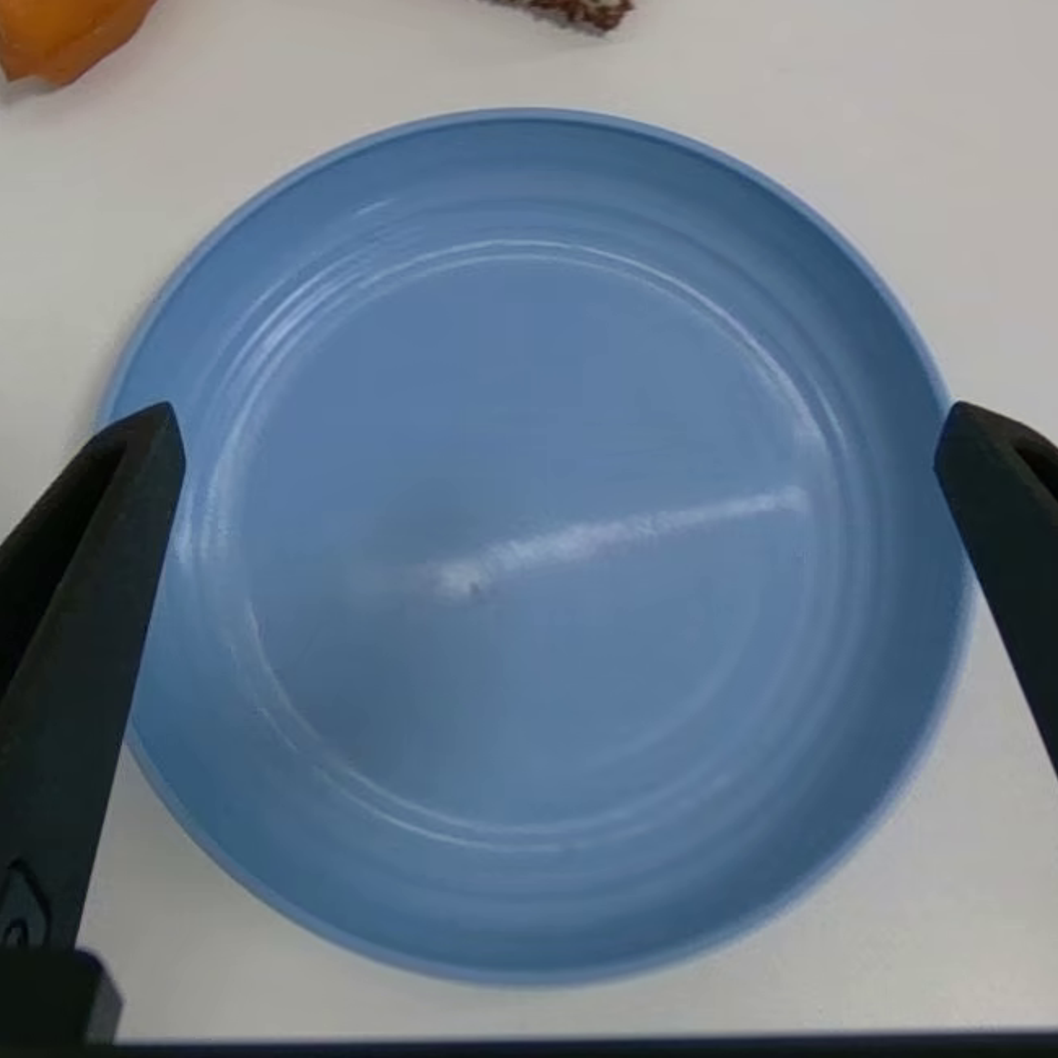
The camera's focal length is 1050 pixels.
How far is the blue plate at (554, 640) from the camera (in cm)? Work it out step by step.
Actual span ≈ 20.0 cm
Opposite edges: (502, 110), (576, 978)
Apparent span = √((576 - 502)² + (978 - 110)²) = 871 px
Distance from the camera = focal length × actual span / apparent span = 1050 × 20.0 / 871 = 24.1 cm
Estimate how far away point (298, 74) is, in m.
0.298
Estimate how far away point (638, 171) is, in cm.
26.4
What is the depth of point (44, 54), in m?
0.276
